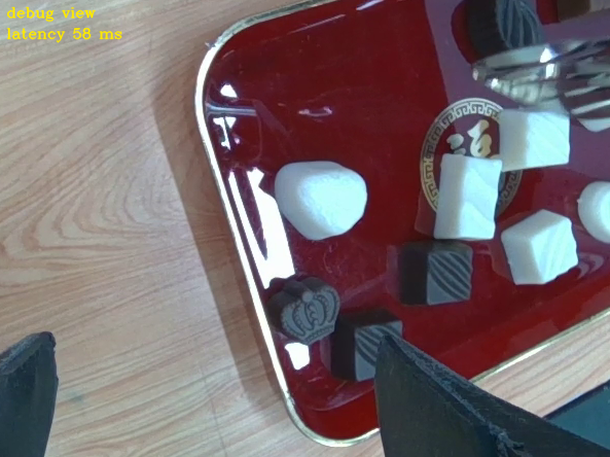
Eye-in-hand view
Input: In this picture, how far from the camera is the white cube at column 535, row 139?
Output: Somewhere near 27.8 centimeters.
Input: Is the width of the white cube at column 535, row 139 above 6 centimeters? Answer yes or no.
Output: no
